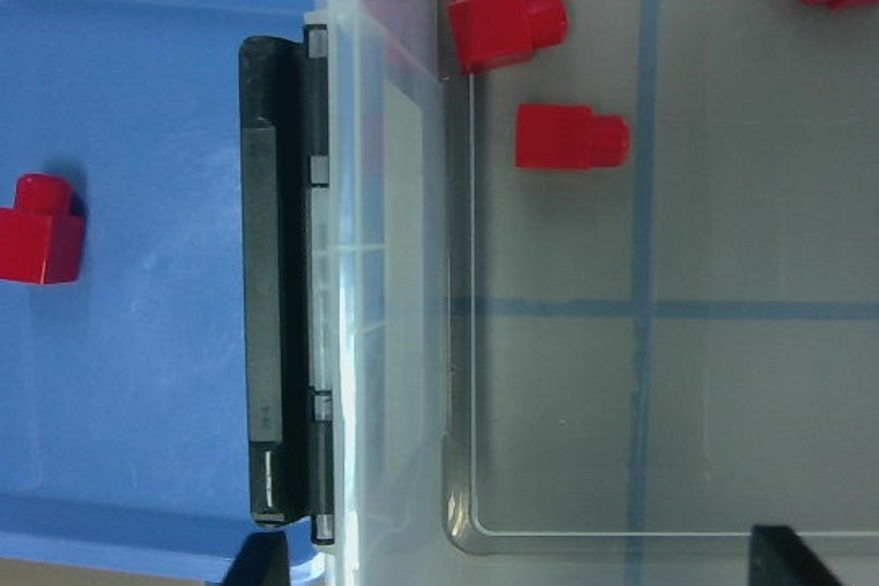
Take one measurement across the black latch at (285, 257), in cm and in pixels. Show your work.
Real size ~ 17.0 cm
Edge pixels: (283, 40), (289, 522)
Size in the image = sqrt((289 - 283)**2 + (522 - 40)**2) = 482 px
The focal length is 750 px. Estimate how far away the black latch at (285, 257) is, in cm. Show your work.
Distance from the camera = focal length * real size / size in the image = 750 * 17.0 / 482 = 26.5 cm
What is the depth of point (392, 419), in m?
0.278
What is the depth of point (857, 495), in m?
0.404
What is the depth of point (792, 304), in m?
0.399
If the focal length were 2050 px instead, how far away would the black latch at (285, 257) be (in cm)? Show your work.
Distance from the camera = focal length * real size / size in the image = 2050 * 17.0 / 482 = 72.3 cm
